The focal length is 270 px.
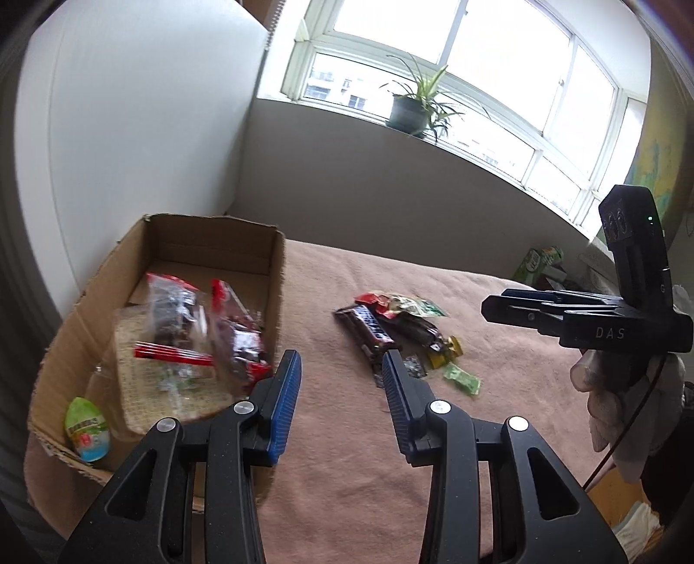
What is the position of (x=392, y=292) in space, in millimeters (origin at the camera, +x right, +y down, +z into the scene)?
(67, 5, 350)

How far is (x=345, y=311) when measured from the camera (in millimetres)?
282

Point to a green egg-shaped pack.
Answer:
(87,423)

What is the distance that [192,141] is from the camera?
34.6 cm

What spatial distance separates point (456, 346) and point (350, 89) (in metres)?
1.42

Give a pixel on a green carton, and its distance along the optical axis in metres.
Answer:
(540,263), 0.833 metres

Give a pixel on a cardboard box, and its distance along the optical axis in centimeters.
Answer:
(278, 278), 23.2 centimeters

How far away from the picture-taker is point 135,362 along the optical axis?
132 mm

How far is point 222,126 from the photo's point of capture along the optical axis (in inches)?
17.58

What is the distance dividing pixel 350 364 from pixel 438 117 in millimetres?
628

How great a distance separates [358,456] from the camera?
18.1cm

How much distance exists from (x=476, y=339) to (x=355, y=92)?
1404mm

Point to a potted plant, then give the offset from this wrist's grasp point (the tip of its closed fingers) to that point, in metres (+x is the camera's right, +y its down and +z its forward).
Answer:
(408, 113), offset (0.200, -0.562, 0.531)

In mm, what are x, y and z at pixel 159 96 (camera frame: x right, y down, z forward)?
(-221, -234, 202)

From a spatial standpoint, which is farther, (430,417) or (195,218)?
(195,218)

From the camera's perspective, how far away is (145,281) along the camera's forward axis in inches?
9.22

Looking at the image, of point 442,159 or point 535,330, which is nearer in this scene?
point 535,330

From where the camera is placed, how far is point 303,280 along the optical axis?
319 mm

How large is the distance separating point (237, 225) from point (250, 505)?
266 millimetres

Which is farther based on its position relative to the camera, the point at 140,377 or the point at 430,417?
the point at 140,377

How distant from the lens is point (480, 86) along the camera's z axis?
3.544 ft
